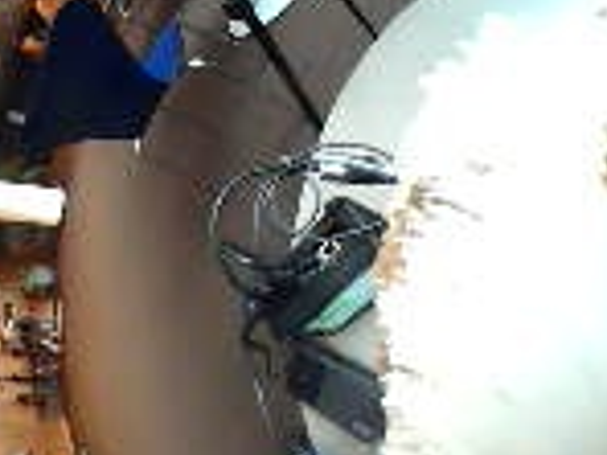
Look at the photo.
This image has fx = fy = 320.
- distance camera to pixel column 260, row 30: 39.1cm
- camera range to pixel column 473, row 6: 32.0cm
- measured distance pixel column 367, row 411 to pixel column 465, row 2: 50.2cm
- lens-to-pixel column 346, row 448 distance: 34.7cm
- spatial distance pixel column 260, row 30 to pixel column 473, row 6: 27.4cm
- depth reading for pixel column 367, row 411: 32.4cm
